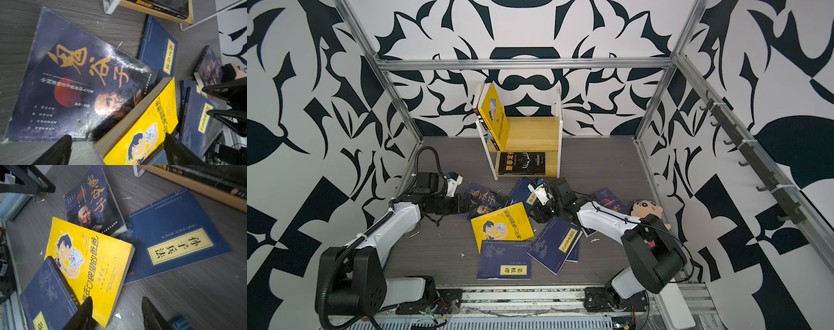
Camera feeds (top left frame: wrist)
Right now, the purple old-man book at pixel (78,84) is 0.090 meters from the gripper tips.
